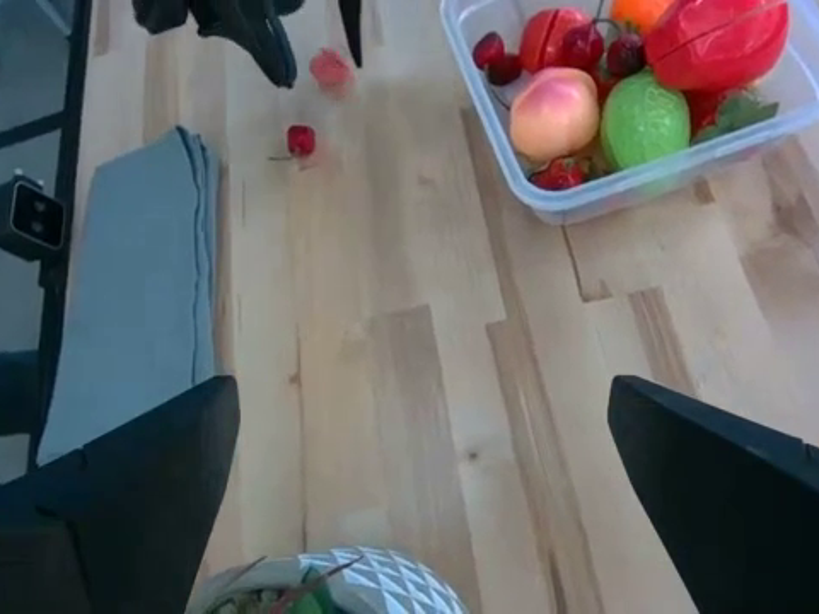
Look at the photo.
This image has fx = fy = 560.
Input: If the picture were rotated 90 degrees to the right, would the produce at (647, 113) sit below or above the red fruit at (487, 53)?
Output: below
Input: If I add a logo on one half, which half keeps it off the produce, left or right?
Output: left
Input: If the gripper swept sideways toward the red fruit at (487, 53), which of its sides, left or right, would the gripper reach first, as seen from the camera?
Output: left
